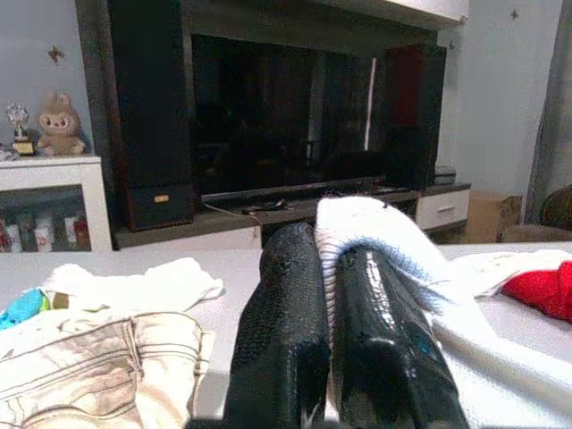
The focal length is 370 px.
white ribbed cloth garment (x, y) - (381, 238)
the point at (444, 321) depth (from camera) - 8.4 centimetres
